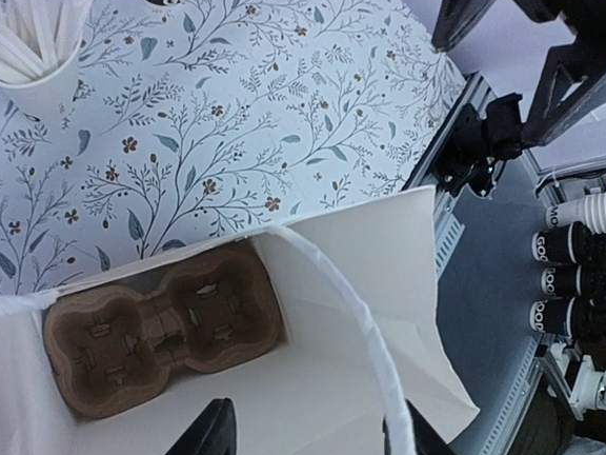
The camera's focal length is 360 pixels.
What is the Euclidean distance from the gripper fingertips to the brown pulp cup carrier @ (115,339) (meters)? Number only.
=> 0.273
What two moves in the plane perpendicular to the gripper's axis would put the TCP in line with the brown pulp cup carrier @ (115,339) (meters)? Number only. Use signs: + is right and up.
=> -0.182, -0.127
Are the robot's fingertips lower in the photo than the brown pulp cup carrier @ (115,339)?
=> yes
